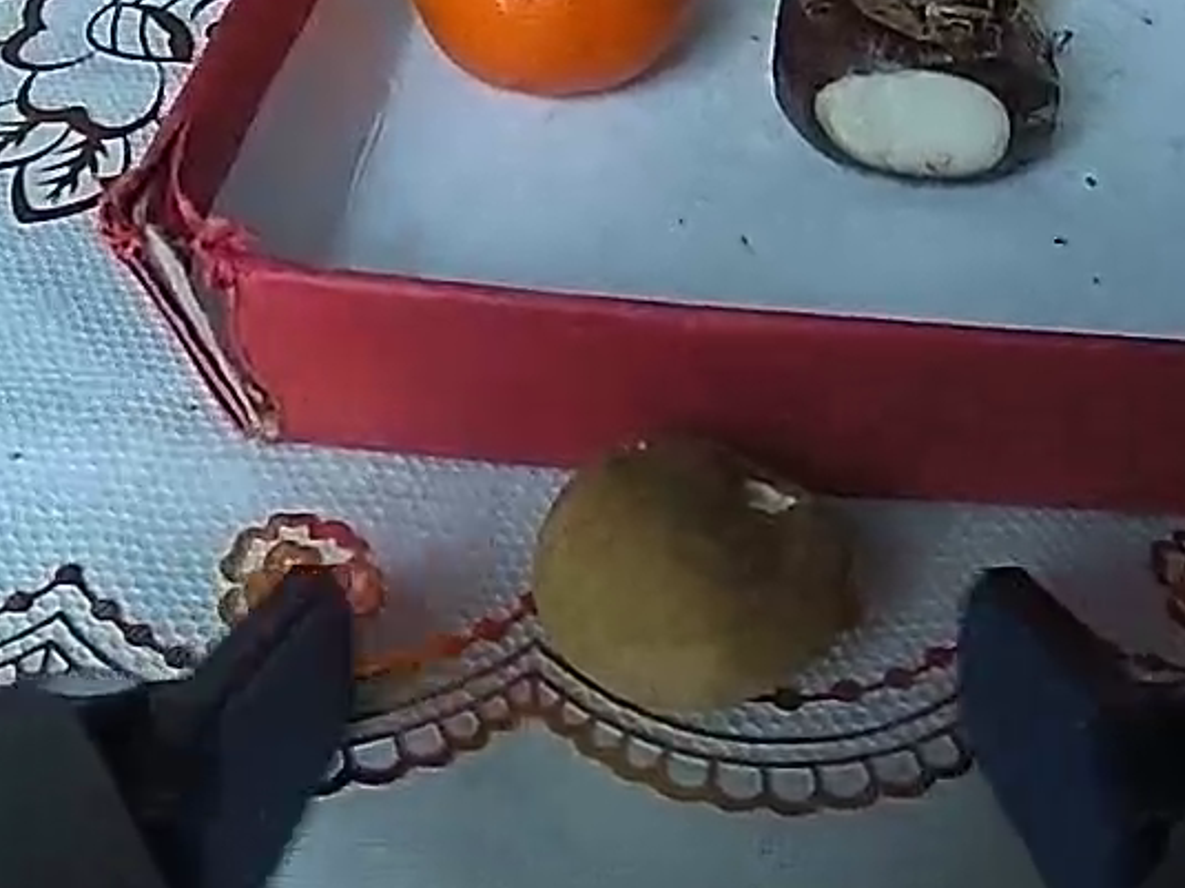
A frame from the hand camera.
How wide is the small tan round fruit @ <692, 574>, so I know how far to open the claw?
=> 1.2 inches
What's the z-distance of the small tan round fruit @ <692, 574> from the camera?
=> 6.1 inches
Report the depth value at the dark peeled corm @ <913, 65>.
=> 9.0 inches
